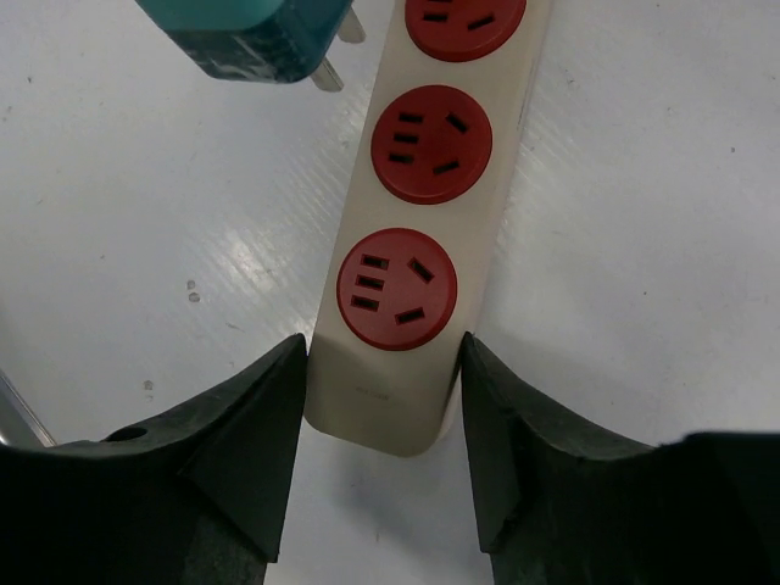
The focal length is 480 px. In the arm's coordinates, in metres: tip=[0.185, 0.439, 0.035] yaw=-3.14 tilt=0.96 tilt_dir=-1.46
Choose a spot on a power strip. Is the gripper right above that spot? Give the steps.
Power strip: pixel (421, 219)
Going straight down, the gripper lands at: (382, 349)
Error right in the image ≈ 0.012 m
Error up in the image ≈ 0.039 m
Image right, in the arm's axes = (cos(yaw), sin(yaw)) = (cos(-3.14), sin(-3.14)) = (-1.000, -0.002)
Image up, in the arm's axes = (-sin(yaw), cos(yaw)) = (0.002, -1.000)
Move = error right · image right + error up · image up = 0.012 · (-1.000, -0.002) + 0.039 · (0.002, -1.000) = (-0.012, -0.039) m
Target = tip + move = (0.185, 0.439) + (-0.012, -0.039) = (0.173, 0.400) m
Length of the move = √((-0.012)² + (-0.039)²) = 0.041 m
Lined up (within 0.02 m)? 0.041 ≥ 0.02, so no
